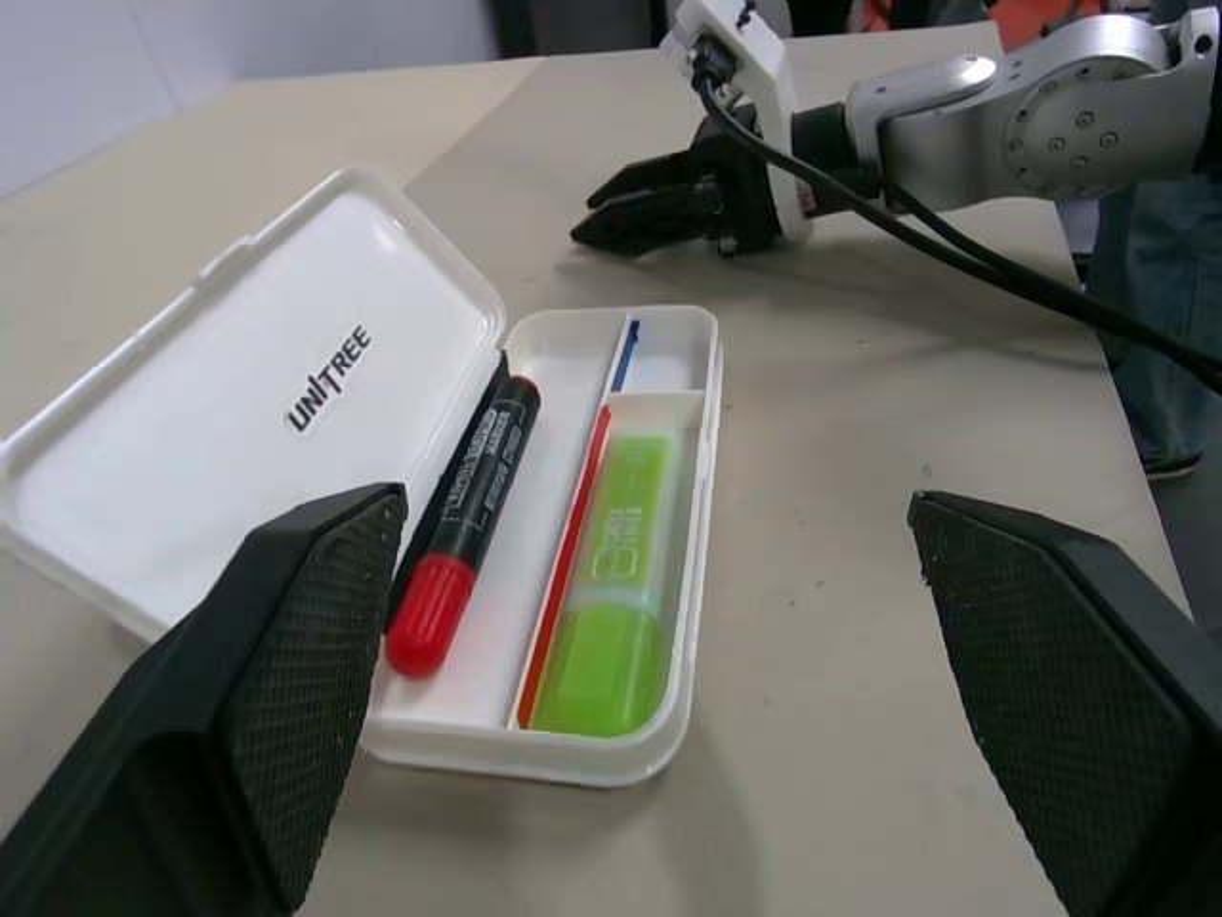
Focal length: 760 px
I'm wondering whether the red marker is less wide than 1.5 inches. Return a boolean. true
Could you estimate how far the red marker is from the camera, in inches? 9.0 inches
